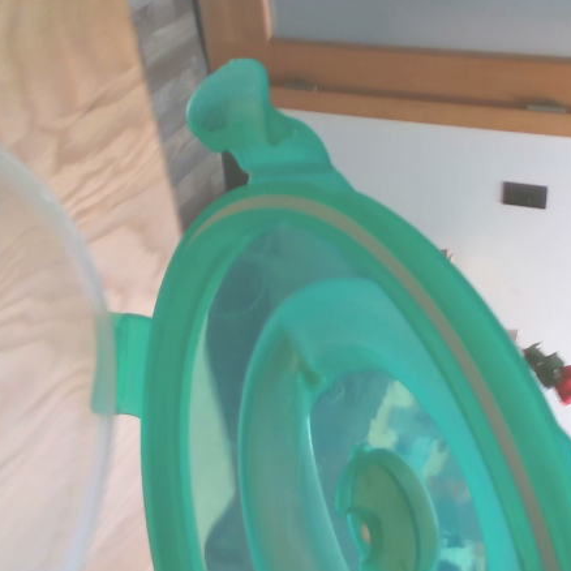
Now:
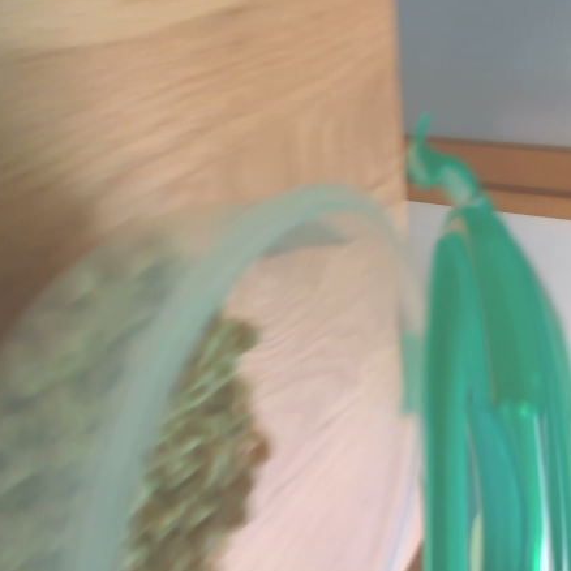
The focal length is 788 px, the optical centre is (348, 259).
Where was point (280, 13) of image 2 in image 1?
out of view
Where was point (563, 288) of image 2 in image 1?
[453, 196]
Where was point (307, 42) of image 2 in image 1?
out of view
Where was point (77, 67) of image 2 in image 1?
out of view
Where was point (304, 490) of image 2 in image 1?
[24, 473]
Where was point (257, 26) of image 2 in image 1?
out of view
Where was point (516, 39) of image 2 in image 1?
out of view
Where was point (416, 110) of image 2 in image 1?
[298, 11]
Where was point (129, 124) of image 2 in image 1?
out of view
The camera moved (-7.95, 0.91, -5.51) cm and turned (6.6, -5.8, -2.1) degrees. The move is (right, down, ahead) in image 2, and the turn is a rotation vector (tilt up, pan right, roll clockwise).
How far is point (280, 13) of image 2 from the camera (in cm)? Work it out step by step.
In image 1: out of view, so can't triangulate
Estimated depth ≈ 28.9 cm
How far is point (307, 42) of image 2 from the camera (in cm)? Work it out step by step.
In image 1: out of view, so can't triangulate
Estimated depth ≈ 30.8 cm
